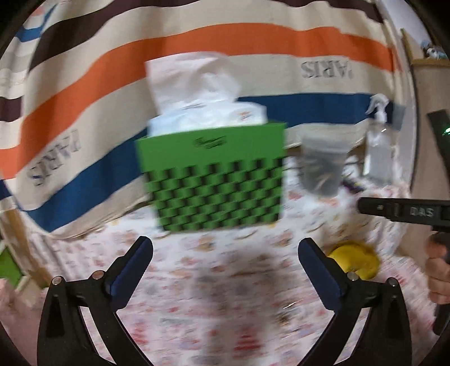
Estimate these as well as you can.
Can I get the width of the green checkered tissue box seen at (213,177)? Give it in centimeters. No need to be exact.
17 cm.

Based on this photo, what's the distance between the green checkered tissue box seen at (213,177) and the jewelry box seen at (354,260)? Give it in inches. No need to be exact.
13 in.

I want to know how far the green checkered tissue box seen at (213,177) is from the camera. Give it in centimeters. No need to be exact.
20 cm.

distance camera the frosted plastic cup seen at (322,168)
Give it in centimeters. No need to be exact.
25 cm.

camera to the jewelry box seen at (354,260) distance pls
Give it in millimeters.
255 mm.

